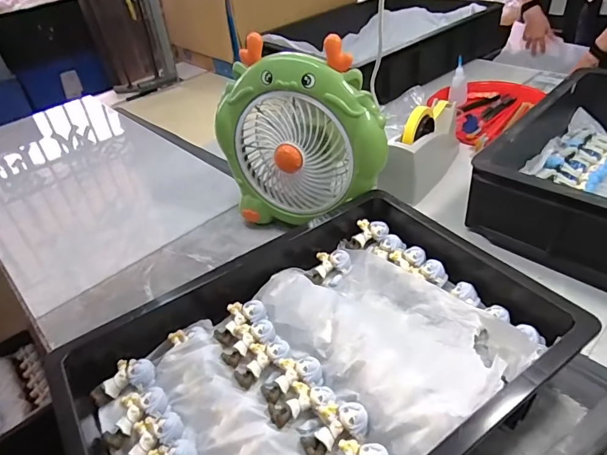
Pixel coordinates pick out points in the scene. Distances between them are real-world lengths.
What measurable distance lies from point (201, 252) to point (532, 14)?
4.512 ft

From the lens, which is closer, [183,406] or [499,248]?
[183,406]

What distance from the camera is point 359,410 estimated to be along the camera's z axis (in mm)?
389

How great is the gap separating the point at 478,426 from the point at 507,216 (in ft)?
1.095

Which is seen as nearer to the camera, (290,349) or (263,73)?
(290,349)

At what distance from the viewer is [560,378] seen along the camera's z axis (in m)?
0.462

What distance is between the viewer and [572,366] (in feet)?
1.556

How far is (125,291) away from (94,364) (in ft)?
0.592

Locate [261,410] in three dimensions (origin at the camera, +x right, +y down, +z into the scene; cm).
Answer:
(-4.0, 17.2, 40.8)

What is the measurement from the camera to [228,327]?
49.1cm

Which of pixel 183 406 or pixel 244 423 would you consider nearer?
pixel 244 423

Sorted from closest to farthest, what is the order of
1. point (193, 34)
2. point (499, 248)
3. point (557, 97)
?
1. point (499, 248)
2. point (557, 97)
3. point (193, 34)

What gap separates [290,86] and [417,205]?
290mm

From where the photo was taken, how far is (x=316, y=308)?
49.0 centimetres

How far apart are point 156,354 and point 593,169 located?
27.09 inches

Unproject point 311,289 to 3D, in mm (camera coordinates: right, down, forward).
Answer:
(10, 73, 508)

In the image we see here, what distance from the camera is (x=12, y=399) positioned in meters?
1.268

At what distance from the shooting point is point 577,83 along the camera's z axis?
0.752 m

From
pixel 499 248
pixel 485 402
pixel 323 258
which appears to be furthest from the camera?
pixel 499 248

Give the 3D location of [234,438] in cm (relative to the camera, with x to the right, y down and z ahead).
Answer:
(-6.2, 19.0, 39.0)

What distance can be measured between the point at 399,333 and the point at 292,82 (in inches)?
12.89

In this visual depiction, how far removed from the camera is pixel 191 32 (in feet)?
4.385

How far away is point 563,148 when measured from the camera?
0.736m
